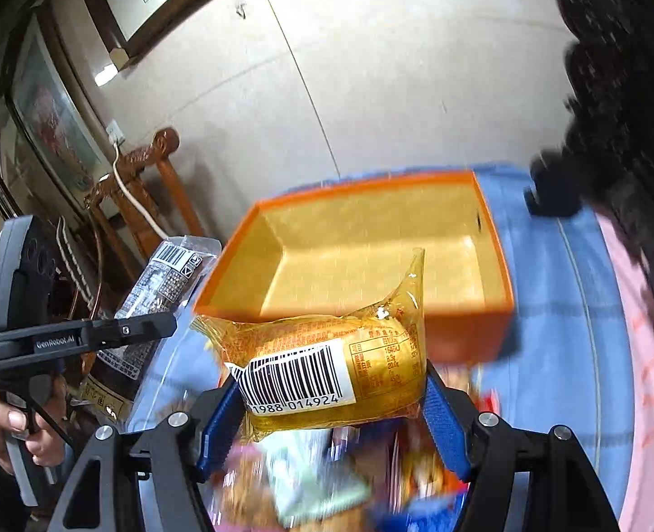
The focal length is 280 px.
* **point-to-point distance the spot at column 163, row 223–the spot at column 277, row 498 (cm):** 101.7
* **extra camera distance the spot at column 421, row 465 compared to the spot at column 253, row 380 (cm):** 9.5
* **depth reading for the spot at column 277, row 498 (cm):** 17.6
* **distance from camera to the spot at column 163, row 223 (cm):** 92.7
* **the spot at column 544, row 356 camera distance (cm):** 22.8
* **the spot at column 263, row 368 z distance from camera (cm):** 9.3
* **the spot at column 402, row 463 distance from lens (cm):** 19.7
